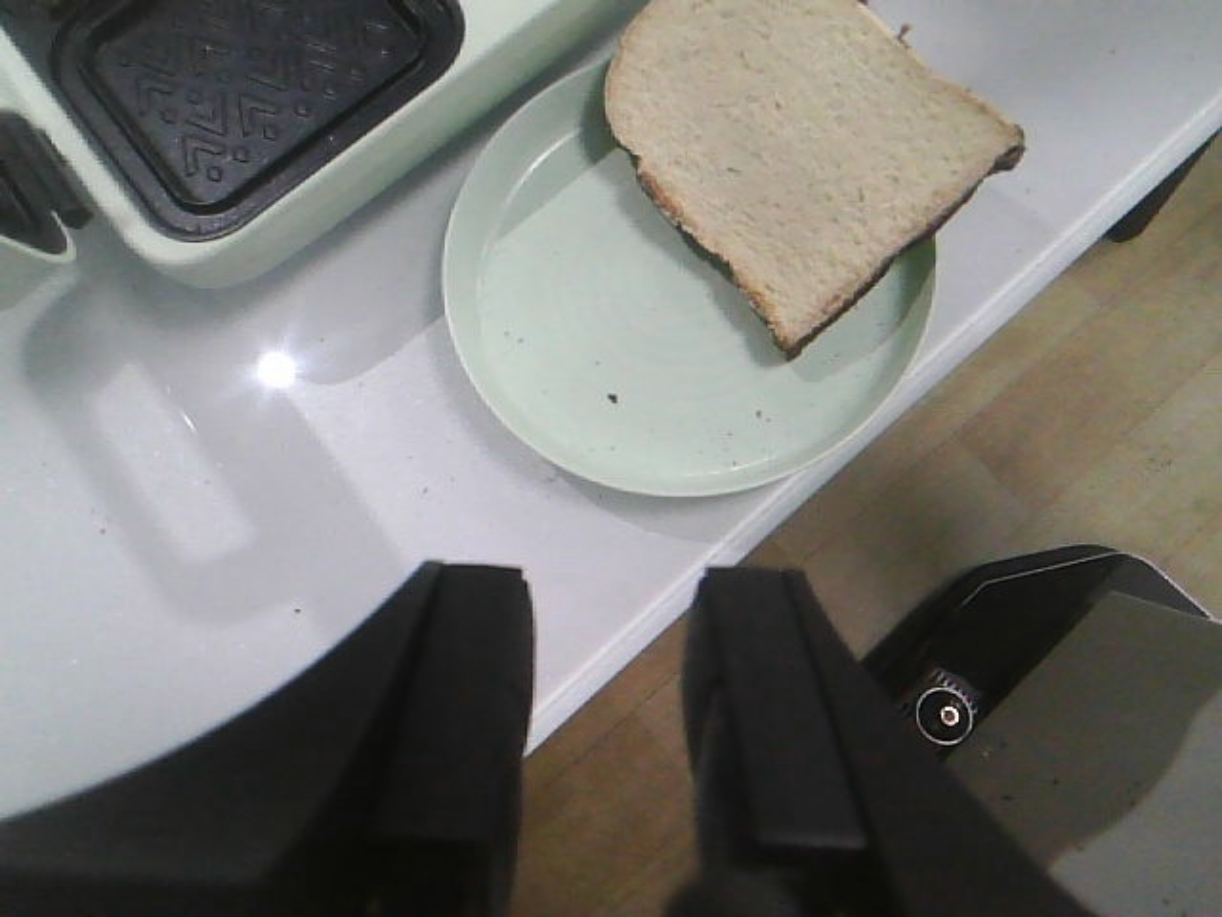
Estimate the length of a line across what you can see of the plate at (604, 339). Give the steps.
Real size: about 17.7 cm
Edge pixels: (458, 199), (866, 420)
Apparent size = sqrt((866 - 458)^2 + (420 - 199)^2) = 464 px
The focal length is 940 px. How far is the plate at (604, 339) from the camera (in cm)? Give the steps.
Depth = focal length * real size / apparent size = 940 * 17.7 / 464 = 35.9 cm
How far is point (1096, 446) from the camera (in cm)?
104.1
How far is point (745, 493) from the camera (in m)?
0.349
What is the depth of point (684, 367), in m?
0.361
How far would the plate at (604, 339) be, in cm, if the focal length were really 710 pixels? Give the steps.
Depth = focal length * real size / apparent size = 710 * 17.7 / 464 = 27.1 cm
